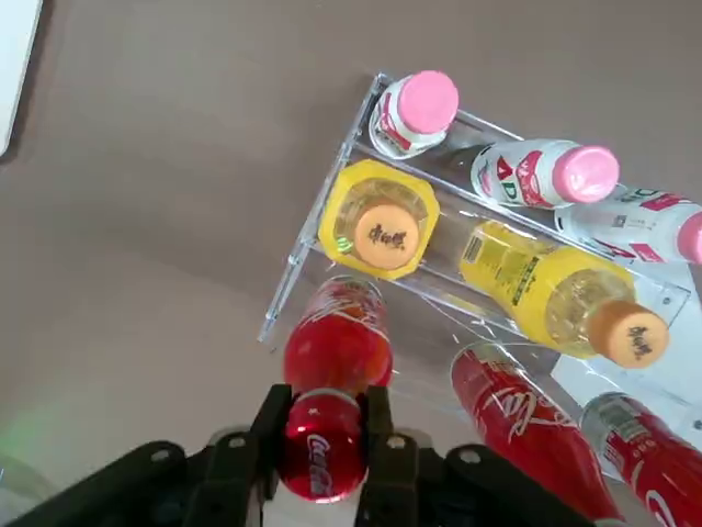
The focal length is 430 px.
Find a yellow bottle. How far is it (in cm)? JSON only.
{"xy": [381, 211], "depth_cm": 18.5}
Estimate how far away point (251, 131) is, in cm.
47.5
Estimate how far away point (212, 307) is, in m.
0.52
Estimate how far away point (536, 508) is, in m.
0.08
